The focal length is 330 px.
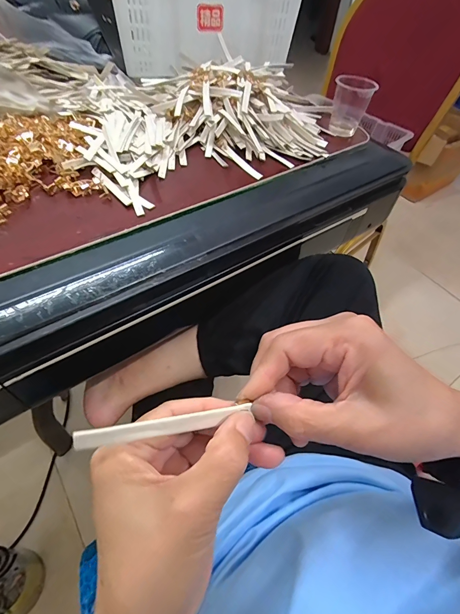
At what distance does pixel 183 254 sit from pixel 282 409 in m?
0.257

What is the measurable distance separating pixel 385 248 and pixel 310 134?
1.119 metres

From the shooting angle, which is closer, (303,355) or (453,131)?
(303,355)

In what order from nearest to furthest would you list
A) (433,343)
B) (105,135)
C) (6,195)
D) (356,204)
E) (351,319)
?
1. (351,319)
2. (6,195)
3. (105,135)
4. (356,204)
5. (433,343)

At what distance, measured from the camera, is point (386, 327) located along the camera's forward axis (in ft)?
4.915

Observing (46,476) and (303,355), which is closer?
(303,355)

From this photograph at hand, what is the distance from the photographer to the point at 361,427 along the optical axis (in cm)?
16.6

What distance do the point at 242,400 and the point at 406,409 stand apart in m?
0.087

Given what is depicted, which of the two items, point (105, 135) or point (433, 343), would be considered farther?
point (433, 343)

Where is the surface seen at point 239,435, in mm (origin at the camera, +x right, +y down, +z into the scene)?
(5, 67, 172)

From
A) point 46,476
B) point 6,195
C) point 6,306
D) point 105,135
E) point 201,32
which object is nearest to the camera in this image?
point 6,306

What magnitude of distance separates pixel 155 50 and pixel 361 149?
17.56 inches

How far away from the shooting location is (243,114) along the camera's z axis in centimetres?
50.2

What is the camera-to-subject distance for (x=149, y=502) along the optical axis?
0.153 metres

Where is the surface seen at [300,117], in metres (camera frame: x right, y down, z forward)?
(0.124, -0.335, 0.578)

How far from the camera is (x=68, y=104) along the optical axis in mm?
538

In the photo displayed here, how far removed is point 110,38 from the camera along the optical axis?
736 mm

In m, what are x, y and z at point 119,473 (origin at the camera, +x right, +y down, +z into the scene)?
(-0.055, 0.083, 0.162)

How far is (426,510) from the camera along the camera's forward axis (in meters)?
0.208

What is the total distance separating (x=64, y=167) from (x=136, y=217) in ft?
0.485

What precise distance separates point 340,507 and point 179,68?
2.595ft

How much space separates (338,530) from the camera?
0.806 ft

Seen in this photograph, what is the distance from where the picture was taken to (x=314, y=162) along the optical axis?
0.529 meters
